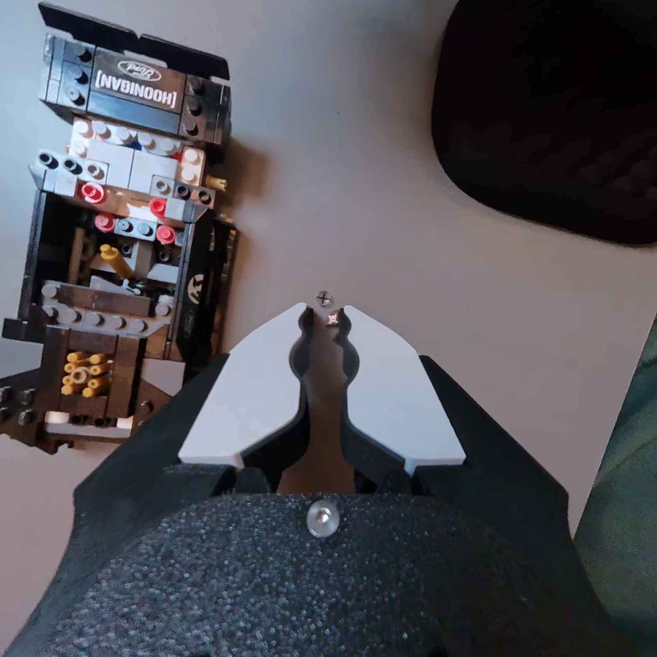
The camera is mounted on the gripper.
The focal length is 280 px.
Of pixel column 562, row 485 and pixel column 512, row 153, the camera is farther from pixel column 562, row 485.
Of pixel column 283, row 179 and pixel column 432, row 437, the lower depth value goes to pixel column 432, row 437.
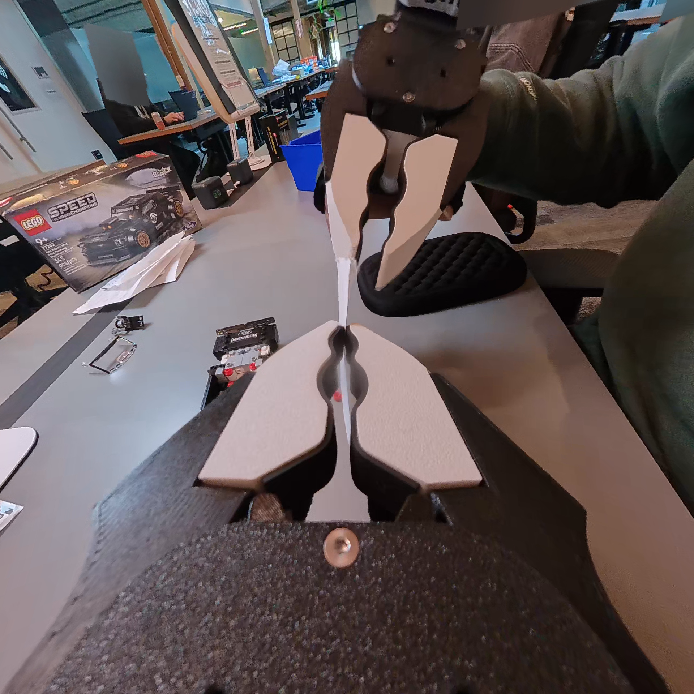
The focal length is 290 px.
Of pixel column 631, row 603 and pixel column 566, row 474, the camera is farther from pixel column 566, row 474.
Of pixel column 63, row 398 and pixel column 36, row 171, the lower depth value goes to pixel column 63, row 398.
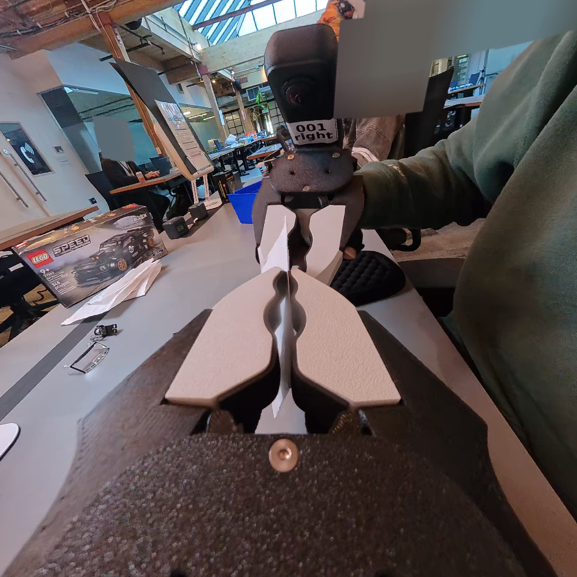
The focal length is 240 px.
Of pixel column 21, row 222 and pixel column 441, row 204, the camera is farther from pixel column 21, row 222.
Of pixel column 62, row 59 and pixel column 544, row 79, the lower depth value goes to pixel column 544, row 79.
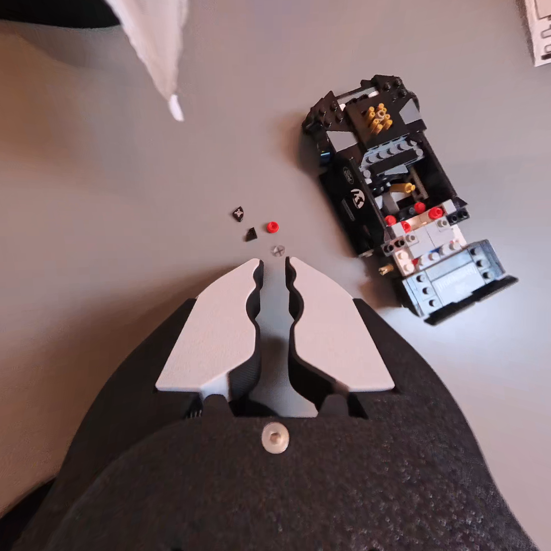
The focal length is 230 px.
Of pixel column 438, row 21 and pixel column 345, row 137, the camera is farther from pixel column 438, row 21.
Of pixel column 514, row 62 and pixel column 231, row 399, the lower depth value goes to pixel column 231, row 399.
